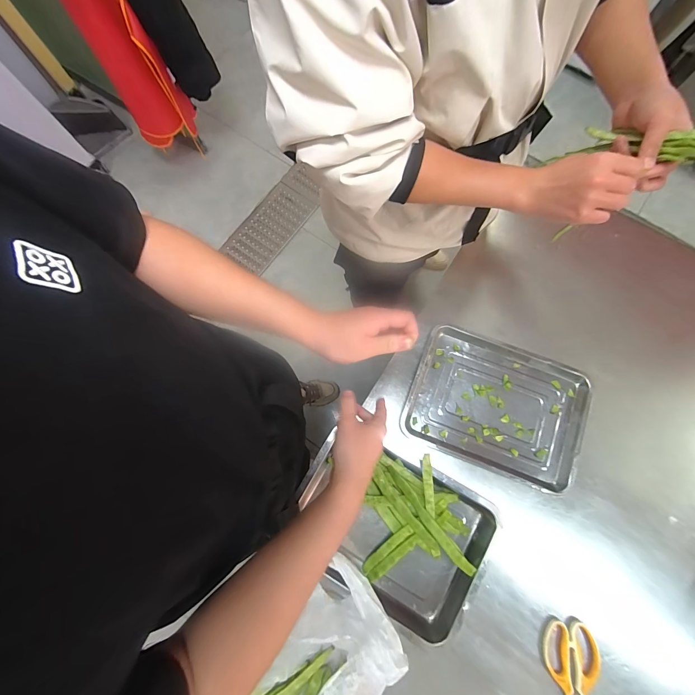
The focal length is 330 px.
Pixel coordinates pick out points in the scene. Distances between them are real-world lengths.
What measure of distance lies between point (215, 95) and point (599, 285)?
2303 millimetres

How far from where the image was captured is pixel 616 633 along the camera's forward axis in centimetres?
59.1

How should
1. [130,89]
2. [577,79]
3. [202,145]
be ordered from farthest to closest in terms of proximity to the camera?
[577,79], [202,145], [130,89]

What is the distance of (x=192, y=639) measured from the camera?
31.3 cm

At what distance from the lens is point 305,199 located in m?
1.753

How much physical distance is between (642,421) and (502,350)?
321mm

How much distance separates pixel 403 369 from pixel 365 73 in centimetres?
50.9

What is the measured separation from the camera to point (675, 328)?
74.2 centimetres

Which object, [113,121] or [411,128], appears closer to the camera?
[411,128]

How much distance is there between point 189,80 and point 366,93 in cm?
146.4

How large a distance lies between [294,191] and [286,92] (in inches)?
59.33

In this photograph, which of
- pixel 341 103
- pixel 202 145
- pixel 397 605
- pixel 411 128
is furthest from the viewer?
pixel 202 145

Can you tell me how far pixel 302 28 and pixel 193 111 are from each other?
1528 millimetres

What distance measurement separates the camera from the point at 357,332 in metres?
0.392

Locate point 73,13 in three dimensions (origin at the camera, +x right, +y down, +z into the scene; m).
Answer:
(-0.913, -1.110, 1.103)

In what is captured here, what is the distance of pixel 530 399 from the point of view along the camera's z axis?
69.2 centimetres

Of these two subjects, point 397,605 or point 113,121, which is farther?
point 113,121

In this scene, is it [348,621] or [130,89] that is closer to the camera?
[348,621]

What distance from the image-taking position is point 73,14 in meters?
1.104

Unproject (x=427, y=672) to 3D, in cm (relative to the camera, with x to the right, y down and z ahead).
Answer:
(14.2, 58.1, 59.2)

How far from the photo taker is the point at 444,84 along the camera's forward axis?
0.389 metres

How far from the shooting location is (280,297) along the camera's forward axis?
0.407m

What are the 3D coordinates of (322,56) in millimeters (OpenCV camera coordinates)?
(-24, -279, 319)
